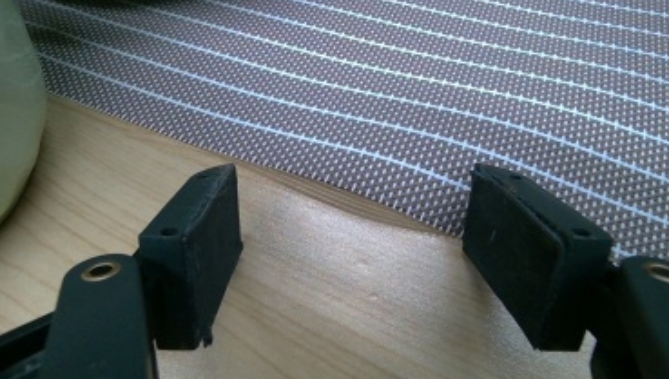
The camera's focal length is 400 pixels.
(1) Camera-to-pixel [319, 100] range? A rough figure will do.
Solution: 13 cm.
(2) Does pixel [486, 46] or pixel [102, 258] sit farther from the camera?
Solution: Pixel [486, 46].
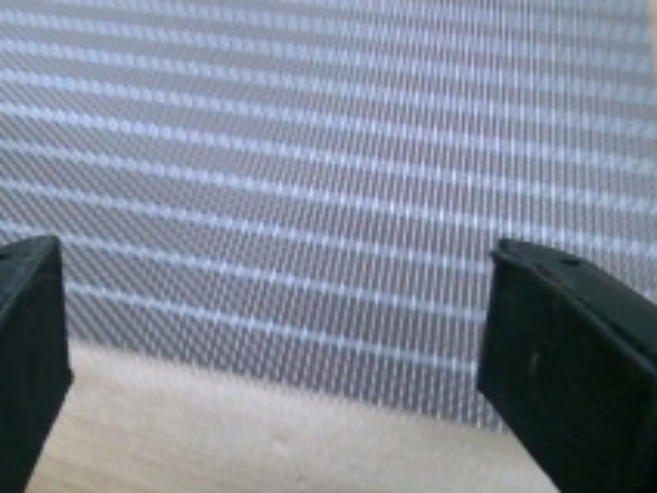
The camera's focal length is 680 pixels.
(3) Camera-to-pixel [441, 141] range? A rough figure will do.
Solution: 18 cm.
(4) Does pixel [410, 395] or pixel [116, 23] sit farther from the camera?
Solution: Pixel [116, 23].
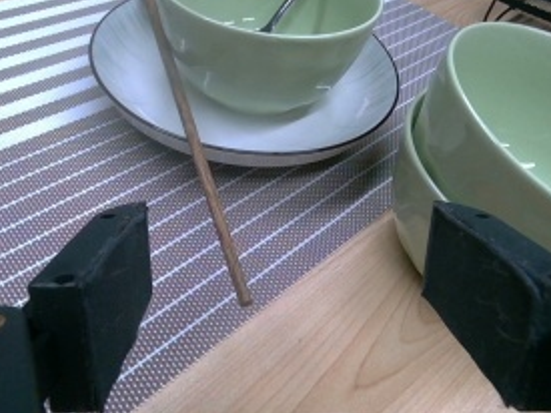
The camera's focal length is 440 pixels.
(5) Camera-to-pixel [209, 231] range? A rough figure will do.
Solution: 21 cm.
(6) Does pixel [451, 403] or pixel [397, 89] sit farther from the camera?
Solution: Pixel [397, 89].
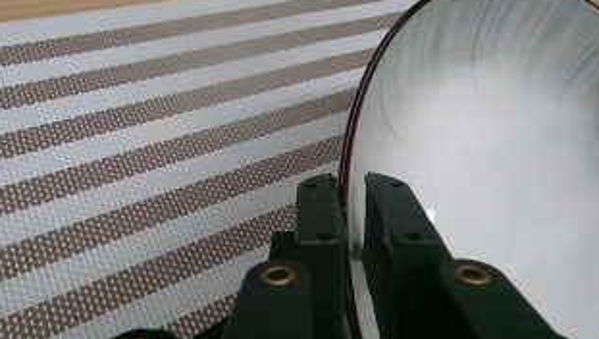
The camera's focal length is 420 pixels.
(7) Camera-to-pixel [195, 27] range? A rough figure will do.
Solution: 21 cm.
(8) Does pixel [542, 56] or pixel [339, 43] sit farther from the camera?
Solution: Pixel [339, 43].
